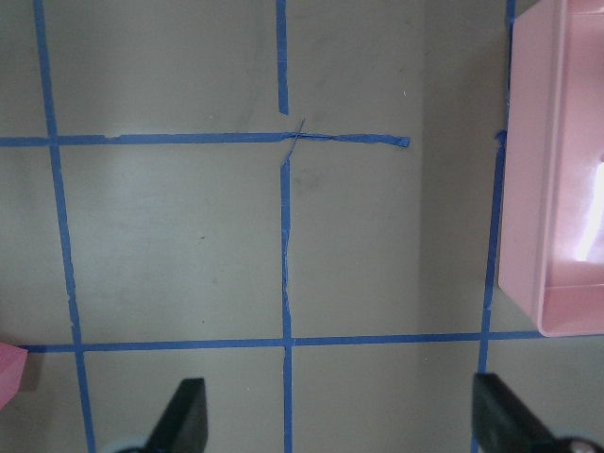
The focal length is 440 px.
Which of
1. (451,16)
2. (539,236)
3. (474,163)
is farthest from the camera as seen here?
(474,163)

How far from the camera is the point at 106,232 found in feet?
1.574

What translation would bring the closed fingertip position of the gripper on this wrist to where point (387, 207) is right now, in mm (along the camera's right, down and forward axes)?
(81, -81, 325)

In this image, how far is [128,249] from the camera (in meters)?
0.484

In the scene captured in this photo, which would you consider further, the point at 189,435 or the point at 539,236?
the point at 539,236

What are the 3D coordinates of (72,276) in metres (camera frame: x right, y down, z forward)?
(-0.258, 0.055, 0.489)

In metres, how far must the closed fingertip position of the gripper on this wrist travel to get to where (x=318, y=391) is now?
0.392

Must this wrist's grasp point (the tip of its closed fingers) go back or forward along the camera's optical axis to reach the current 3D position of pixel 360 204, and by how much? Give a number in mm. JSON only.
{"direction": "forward", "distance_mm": 323}

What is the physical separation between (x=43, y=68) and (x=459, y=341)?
1.784 feet

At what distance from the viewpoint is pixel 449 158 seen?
0.476 metres

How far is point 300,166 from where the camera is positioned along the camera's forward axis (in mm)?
472

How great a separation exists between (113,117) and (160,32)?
9.9 centimetres

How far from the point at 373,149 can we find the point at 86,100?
0.303 metres

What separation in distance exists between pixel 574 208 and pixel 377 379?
29.9 cm

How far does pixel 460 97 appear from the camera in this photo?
46.3 cm

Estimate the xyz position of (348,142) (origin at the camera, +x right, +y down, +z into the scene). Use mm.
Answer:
(49, -91, 469)

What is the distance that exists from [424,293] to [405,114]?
8.02 inches

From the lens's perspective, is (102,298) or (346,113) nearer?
(346,113)

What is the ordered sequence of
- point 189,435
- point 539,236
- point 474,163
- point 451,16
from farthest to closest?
point 474,163
point 451,16
point 539,236
point 189,435

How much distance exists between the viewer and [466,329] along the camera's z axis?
51.9cm

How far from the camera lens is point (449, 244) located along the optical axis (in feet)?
1.629

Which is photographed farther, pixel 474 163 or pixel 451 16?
pixel 474 163

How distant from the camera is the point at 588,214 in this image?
49.2cm

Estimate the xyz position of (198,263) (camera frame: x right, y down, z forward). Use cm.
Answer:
(-11.7, 4.0, 49.1)

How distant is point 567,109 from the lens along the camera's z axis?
467 mm

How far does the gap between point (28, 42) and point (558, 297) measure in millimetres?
624

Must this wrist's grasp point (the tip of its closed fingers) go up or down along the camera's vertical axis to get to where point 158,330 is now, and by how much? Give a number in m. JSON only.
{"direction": "down", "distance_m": 0.061}
